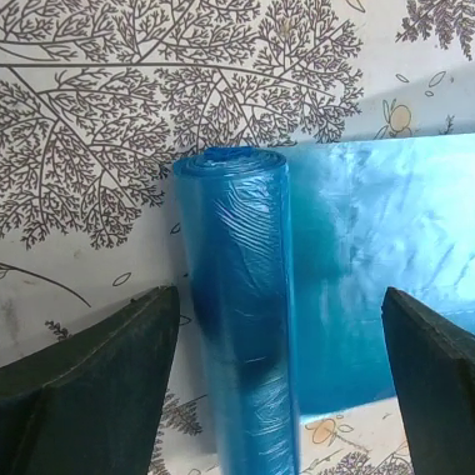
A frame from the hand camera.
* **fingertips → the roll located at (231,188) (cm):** 4
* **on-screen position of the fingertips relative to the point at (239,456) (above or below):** above
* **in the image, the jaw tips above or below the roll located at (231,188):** below
